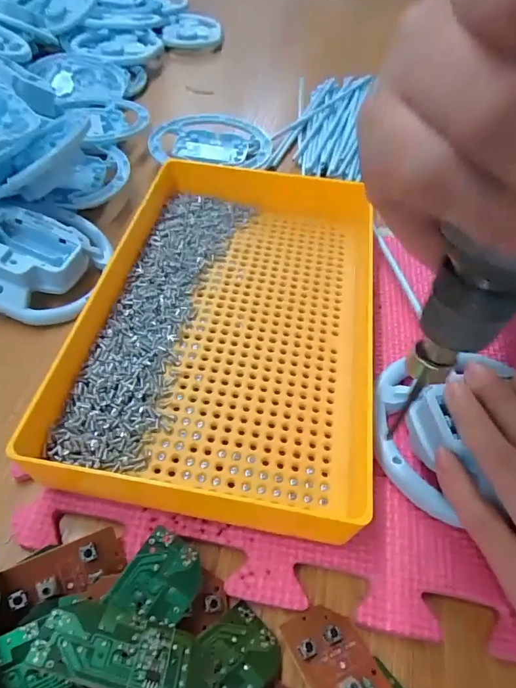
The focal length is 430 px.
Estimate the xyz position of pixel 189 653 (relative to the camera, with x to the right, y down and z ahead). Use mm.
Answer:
(-25, 111, 141)

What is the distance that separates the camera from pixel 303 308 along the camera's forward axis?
27.3 centimetres

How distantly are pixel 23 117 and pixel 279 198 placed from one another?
17.9 centimetres

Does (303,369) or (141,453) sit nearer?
(141,453)

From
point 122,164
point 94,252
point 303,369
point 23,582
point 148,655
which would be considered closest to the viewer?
point 148,655

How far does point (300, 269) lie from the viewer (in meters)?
0.298

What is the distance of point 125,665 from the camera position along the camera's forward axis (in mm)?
128

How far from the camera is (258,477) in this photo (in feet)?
0.641

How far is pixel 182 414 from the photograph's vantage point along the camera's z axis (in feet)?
0.702

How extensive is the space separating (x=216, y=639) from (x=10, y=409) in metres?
0.163

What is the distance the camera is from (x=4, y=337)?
0.260 meters

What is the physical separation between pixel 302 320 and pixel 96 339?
0.120 meters

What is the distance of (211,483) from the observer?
0.626ft

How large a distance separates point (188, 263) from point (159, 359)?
0.080 metres

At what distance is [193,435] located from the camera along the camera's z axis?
8.12 inches

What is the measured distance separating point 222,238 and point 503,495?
226mm

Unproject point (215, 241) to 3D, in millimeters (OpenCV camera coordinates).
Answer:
(-31, -69, 308)

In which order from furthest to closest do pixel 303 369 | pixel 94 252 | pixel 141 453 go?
pixel 94 252
pixel 303 369
pixel 141 453

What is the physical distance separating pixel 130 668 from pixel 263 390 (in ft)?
0.449

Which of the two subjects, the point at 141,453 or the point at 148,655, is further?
the point at 141,453

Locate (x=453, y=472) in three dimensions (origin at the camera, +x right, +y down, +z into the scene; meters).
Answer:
(0.087, 0.059, 0.197)

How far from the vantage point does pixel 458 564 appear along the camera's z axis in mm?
189

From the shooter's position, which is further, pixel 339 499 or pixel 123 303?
pixel 123 303
